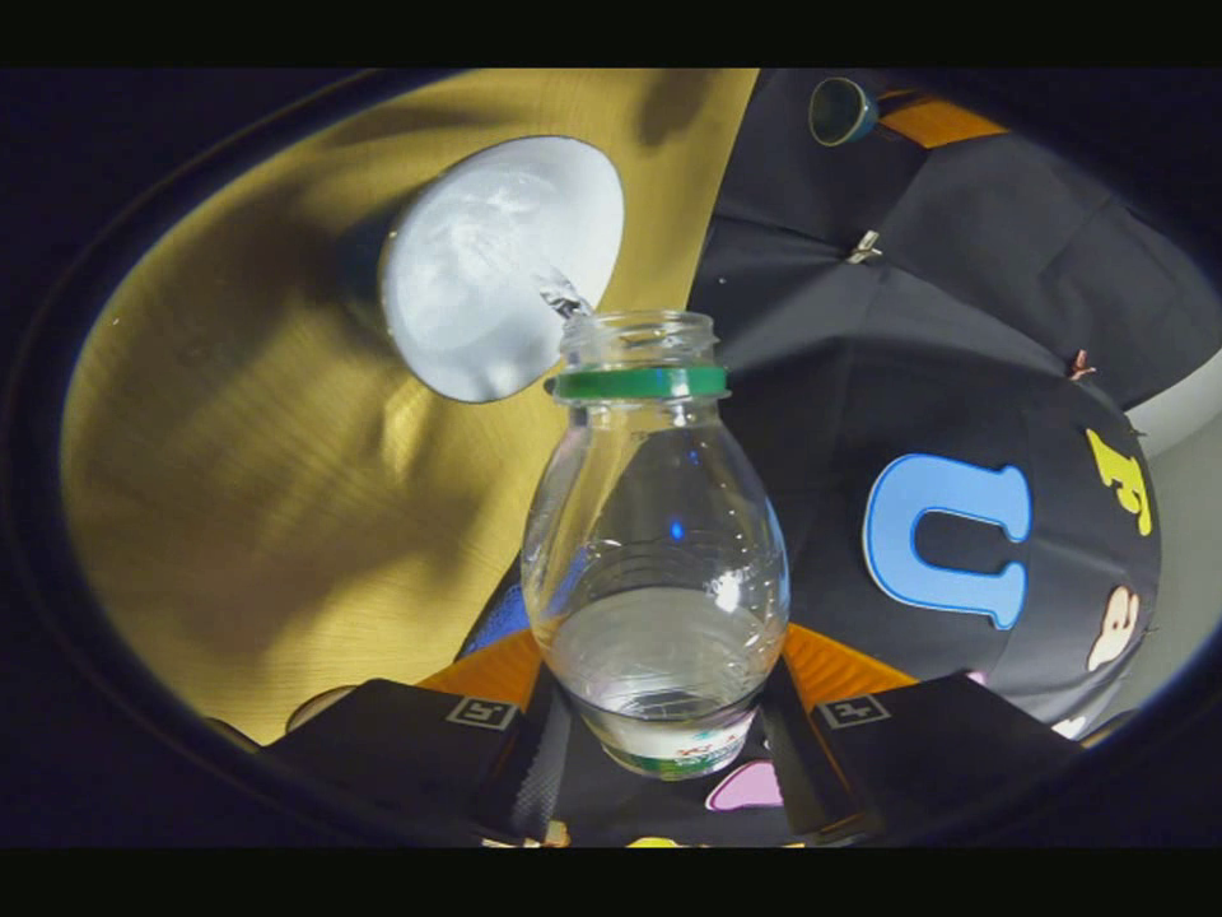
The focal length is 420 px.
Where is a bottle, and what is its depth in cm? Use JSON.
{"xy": [653, 552], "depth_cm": 8.4}
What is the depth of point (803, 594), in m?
0.55
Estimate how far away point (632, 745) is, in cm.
10.2
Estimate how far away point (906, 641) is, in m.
0.46
